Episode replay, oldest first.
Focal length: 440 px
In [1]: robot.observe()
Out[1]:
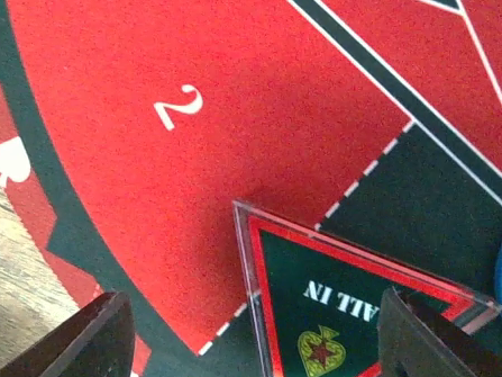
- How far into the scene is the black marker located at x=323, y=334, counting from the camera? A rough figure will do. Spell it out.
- five inches
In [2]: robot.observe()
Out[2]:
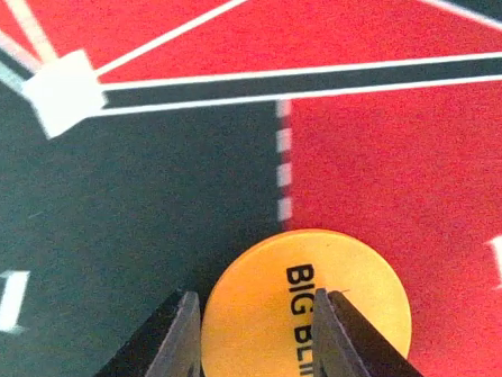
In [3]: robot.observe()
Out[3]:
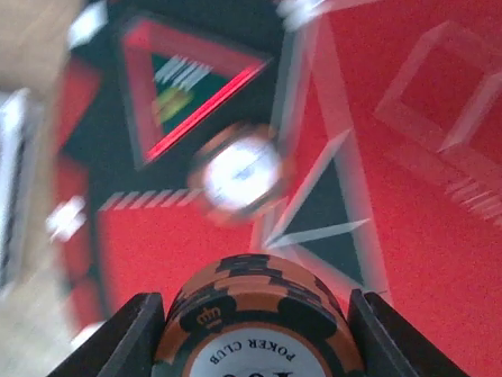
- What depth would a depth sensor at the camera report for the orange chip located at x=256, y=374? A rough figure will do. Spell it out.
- three inches
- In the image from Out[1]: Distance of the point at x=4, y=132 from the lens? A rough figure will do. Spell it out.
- five inches
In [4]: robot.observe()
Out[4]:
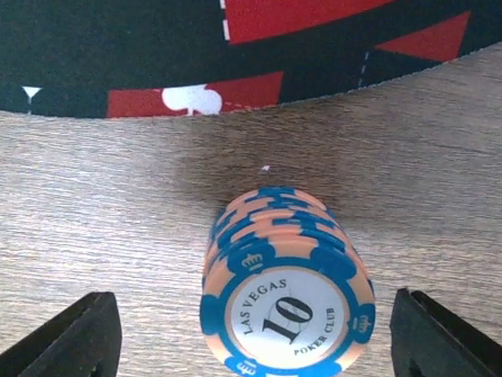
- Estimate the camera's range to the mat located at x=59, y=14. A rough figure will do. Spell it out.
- four inches
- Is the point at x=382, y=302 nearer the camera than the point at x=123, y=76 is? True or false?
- false
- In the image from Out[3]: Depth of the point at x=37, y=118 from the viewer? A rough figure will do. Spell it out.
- eight inches
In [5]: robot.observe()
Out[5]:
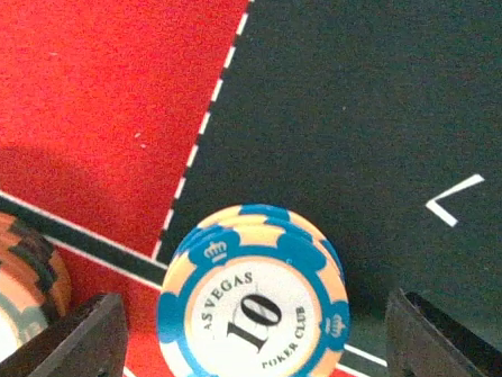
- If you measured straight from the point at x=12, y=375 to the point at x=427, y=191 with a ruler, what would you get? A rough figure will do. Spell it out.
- three inches
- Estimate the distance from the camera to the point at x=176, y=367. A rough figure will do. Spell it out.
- four inches
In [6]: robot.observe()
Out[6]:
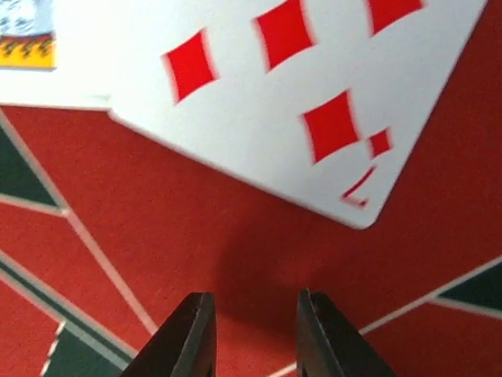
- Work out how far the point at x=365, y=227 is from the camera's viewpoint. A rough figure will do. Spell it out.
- four inches
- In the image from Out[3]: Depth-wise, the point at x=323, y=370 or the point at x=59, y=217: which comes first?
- the point at x=323, y=370
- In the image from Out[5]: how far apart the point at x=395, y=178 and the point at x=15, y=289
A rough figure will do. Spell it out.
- three inches
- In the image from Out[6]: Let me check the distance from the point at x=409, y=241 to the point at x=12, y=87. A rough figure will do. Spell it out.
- four inches
